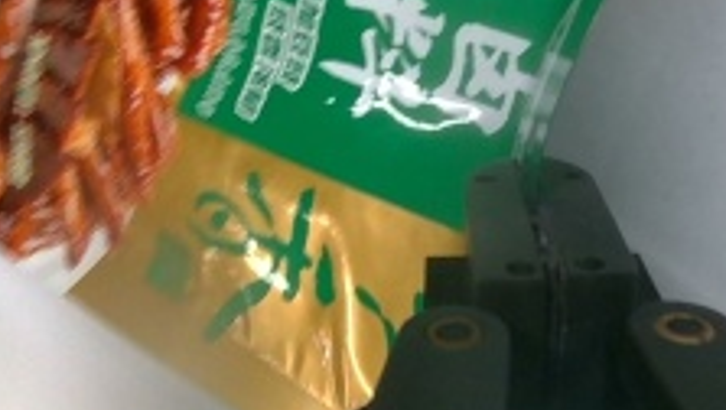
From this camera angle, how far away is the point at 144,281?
7.38 inches

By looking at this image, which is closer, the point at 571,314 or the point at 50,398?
the point at 571,314

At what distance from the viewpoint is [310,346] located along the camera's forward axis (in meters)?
0.160

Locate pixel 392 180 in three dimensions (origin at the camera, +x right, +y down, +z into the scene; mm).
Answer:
(7, -5, 150)

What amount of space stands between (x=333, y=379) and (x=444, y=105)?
64mm

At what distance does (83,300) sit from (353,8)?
0.108m

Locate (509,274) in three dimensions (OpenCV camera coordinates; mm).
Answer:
(17, 8, 82)

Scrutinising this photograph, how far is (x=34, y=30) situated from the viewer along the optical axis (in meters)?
0.205

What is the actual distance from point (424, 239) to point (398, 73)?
0.117 ft

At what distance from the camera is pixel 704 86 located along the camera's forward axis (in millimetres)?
127

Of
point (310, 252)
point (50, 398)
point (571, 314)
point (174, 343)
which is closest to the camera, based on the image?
point (571, 314)

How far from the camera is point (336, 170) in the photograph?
156mm

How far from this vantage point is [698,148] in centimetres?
12.8

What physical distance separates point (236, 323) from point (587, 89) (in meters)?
0.096

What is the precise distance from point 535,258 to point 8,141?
0.581 feet

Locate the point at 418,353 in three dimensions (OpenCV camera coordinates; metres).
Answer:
(0.006, 0.015, 0.072)

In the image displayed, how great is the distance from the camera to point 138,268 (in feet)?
0.618

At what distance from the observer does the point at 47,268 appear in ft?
0.678

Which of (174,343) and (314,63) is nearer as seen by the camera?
(314,63)

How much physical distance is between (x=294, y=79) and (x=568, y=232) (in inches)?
3.51

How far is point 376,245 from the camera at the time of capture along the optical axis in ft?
0.498

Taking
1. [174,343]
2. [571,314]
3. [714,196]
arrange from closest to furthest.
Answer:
[571,314]
[714,196]
[174,343]

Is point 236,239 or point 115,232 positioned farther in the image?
point 115,232
